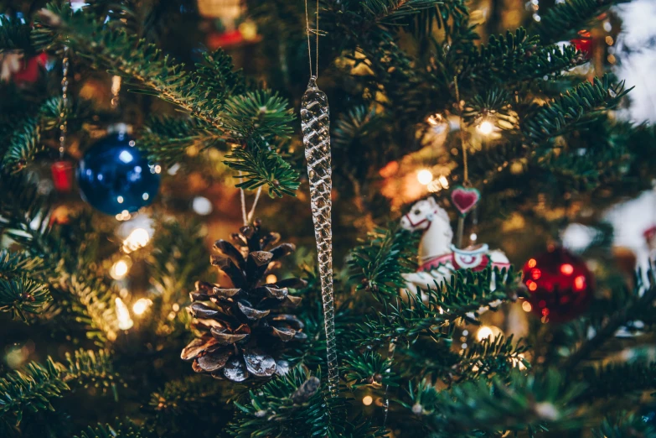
Input: Estimate the red glass ball ornament at x=558, y=285's real width, not how big it looks in the image.
Output: 5.1 cm
Input: Grasp planning: width of the brown pine cone ornament at x=244, y=310?
Output: 5.7 cm
Input: I'm curious how wide the blue glass ball ornament at x=116, y=175 is.
Output: 5.2 cm
Input: Based on this photo, what's the distance between the red glass ball ornament at x=558, y=285 and the clear glass icicle ornament at x=321, y=210?
Output: 20.9 cm
Input: what length is the clear glass icicle ornament at x=321, y=210
Output: 15.0 cm
